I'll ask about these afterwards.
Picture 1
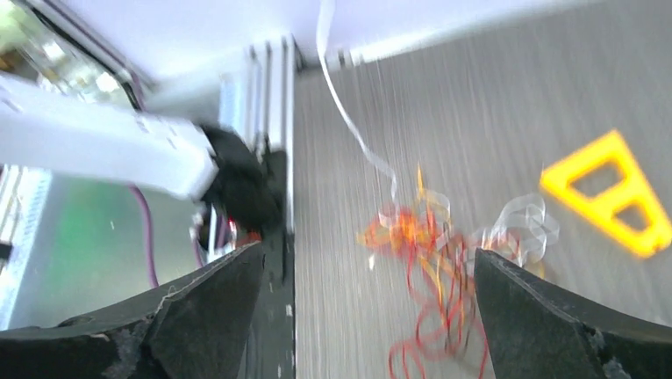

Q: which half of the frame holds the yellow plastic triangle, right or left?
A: right
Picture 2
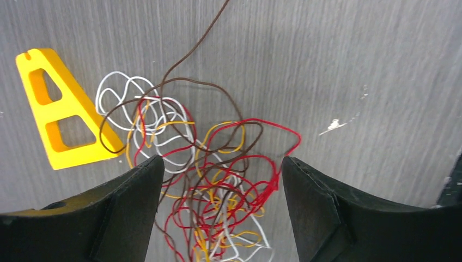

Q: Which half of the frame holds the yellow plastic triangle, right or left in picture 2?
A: left
